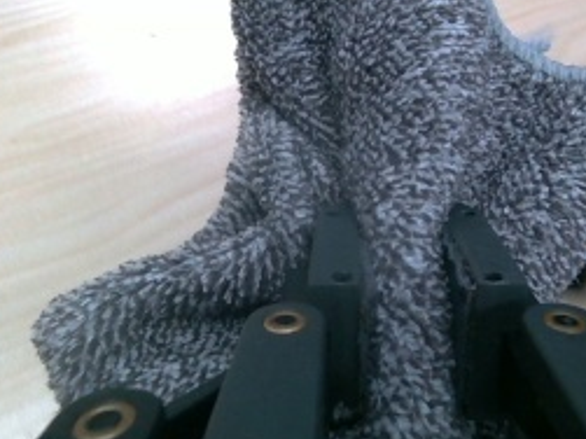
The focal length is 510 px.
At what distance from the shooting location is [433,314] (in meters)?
0.083

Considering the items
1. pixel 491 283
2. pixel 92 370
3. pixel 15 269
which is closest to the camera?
pixel 491 283

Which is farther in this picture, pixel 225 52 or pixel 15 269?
pixel 225 52

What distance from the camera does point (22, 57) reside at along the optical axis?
254mm

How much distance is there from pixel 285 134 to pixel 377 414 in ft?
0.195

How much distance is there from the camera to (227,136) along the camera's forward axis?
24.2 centimetres

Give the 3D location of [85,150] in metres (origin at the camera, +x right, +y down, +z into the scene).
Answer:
(-0.089, -0.030, 0.229)

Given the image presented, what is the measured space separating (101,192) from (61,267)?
36 mm

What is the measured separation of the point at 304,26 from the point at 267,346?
6.5cm

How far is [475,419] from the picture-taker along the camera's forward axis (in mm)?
78

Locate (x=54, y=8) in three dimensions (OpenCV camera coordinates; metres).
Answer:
(-0.122, -0.110, 0.274)

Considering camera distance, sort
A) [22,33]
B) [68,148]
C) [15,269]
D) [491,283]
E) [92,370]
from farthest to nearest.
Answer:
[22,33] → [68,148] → [15,269] → [92,370] → [491,283]

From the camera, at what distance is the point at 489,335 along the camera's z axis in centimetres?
7.4

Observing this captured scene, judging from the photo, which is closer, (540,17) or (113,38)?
(113,38)

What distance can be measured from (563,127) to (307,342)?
0.240 feet

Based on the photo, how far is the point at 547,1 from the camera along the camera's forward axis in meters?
0.345

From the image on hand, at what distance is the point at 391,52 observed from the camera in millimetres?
94

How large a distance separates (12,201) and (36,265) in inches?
1.22

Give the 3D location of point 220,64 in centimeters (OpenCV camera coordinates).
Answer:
(-3.7, -8.1, 26.7)

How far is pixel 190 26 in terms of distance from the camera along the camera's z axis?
0.917 ft

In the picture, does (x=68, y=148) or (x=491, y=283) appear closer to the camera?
(x=491, y=283)

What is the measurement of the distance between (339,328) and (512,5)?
33.9 centimetres

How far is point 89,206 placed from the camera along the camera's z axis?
0.214 metres
